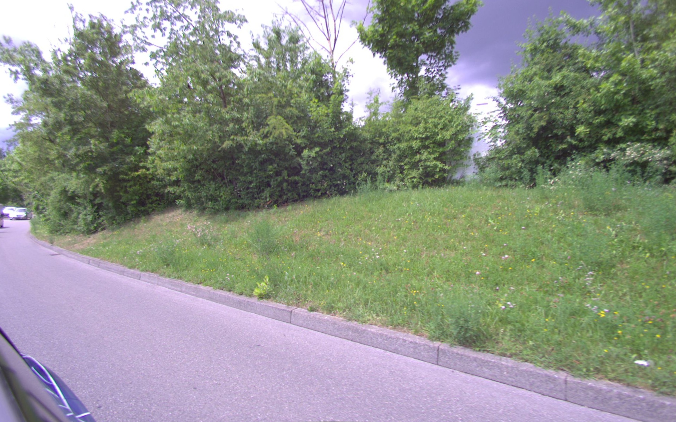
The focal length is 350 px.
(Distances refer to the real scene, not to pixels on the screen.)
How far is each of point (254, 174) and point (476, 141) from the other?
681 centimetres

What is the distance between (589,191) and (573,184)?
1.35ft

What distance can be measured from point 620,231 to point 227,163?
945cm

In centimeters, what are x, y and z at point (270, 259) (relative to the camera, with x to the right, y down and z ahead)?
(-125, 97, 703)

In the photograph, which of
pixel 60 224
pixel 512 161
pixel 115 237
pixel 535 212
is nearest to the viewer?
pixel 535 212

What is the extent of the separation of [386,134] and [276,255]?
19.1 feet

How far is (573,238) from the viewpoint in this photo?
5.01 meters

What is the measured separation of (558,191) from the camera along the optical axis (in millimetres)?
7350

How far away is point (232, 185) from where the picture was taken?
11.6m

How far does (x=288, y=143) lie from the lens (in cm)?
1020

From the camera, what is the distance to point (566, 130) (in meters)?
7.86

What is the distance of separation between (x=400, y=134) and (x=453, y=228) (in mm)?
5504

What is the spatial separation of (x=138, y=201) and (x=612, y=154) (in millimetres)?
15708

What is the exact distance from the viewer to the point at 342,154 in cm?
1089

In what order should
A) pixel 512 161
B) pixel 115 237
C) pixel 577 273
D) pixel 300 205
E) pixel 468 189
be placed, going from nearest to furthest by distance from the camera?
pixel 577 273 < pixel 512 161 < pixel 468 189 < pixel 300 205 < pixel 115 237

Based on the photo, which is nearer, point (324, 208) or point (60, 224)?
point (324, 208)

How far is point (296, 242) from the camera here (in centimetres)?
745

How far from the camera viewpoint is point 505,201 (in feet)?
23.7

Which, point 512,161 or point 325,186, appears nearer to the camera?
point 512,161

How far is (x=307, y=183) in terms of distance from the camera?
1072 centimetres

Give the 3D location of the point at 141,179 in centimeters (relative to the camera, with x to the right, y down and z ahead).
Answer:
(-790, -122, 1449)

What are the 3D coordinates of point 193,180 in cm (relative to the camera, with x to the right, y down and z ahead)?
(-477, -97, 1198)

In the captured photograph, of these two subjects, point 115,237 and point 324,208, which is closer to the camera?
point 324,208
